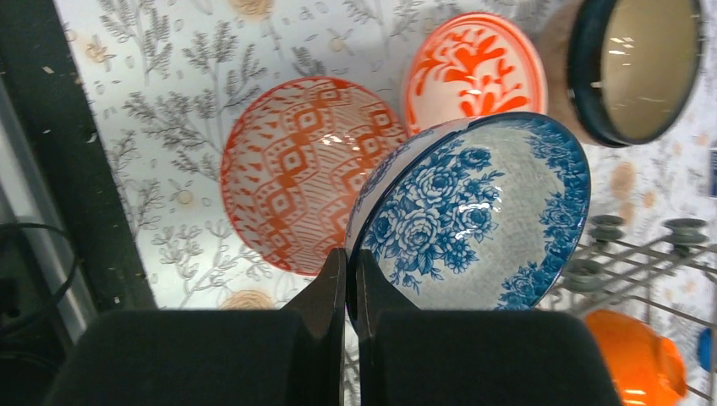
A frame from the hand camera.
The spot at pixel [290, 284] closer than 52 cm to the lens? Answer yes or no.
Yes.
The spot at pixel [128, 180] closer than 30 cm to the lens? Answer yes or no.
Yes.
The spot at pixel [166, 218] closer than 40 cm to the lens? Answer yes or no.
Yes.
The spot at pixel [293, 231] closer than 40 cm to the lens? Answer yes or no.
Yes.
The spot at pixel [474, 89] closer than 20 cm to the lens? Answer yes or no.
No.
